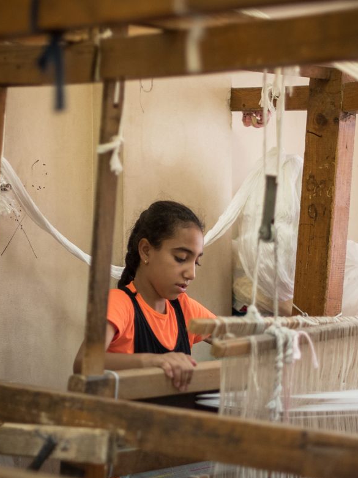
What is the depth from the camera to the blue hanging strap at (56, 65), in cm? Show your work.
Edges: (53, 31), (56, 112)
Real size parallel to the image plane ≈ 15.6 cm
Size in pixels = √((56 - 53)² + (112 - 31)²) = 81 px
Focal length ≈ 820 px
Depth = focal length × real size / size in pixels = 820 × 15.6 / 81 = 157.9 cm
